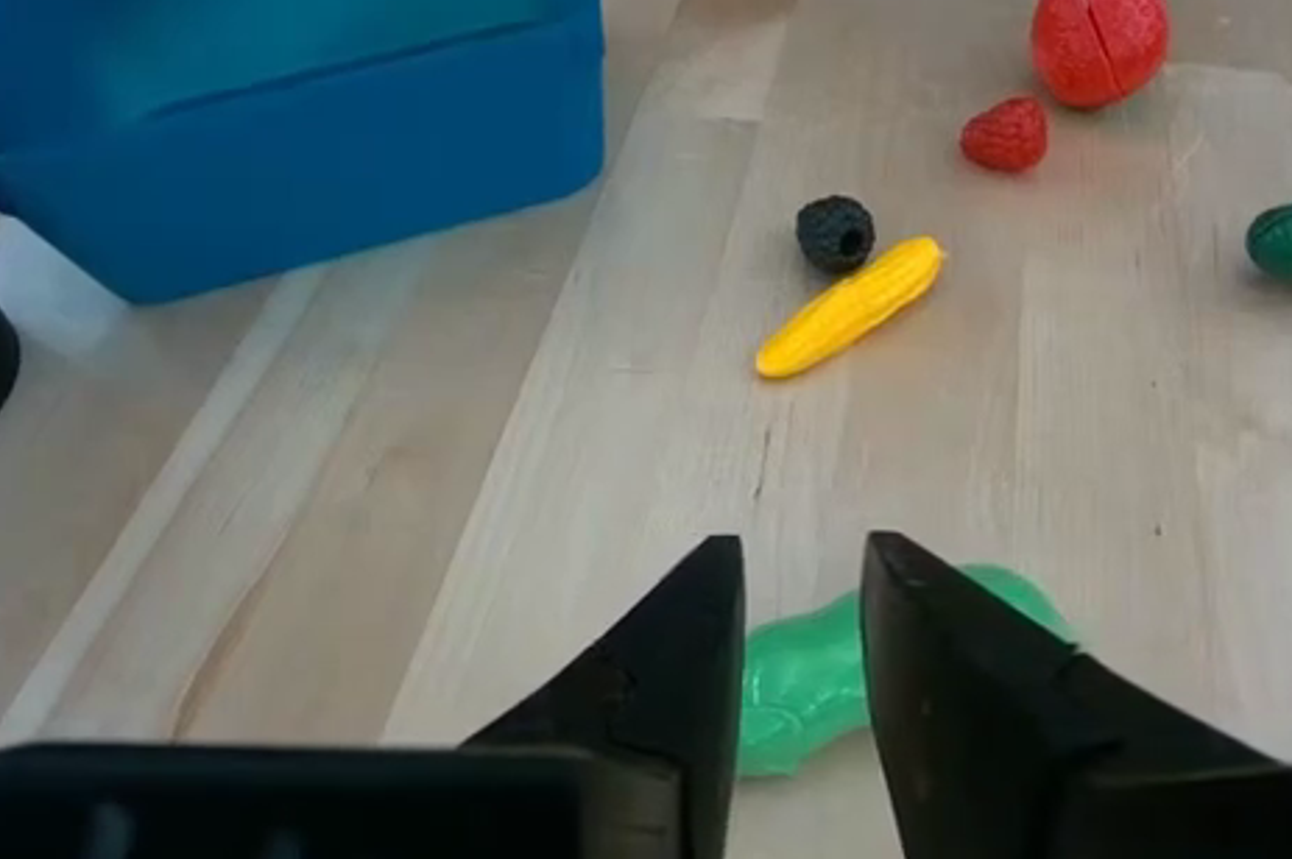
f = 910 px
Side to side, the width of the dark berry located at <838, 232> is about 2 cm.
